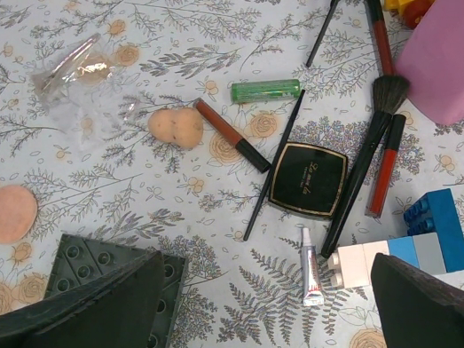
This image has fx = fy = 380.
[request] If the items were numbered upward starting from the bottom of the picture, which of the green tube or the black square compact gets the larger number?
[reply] the green tube
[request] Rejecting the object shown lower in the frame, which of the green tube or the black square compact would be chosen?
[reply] the green tube
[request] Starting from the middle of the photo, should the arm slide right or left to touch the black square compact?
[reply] right
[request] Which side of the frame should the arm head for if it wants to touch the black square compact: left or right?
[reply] right
